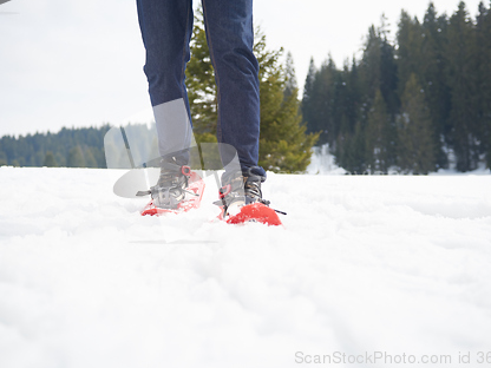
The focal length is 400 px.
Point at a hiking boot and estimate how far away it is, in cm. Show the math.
Location: (170, 184)
Edges: (163, 208), (177, 164)
Size in the image = sqrt((177 - 163)^2 + (208 - 164)^2) = 46 px
True size: about 17.0 cm
Depth = focal length * true size / size in the image = 400 * 17.0 / 46 = 147.8 cm
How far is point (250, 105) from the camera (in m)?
1.390
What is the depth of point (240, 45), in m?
1.374
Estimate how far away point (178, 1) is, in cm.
147.8
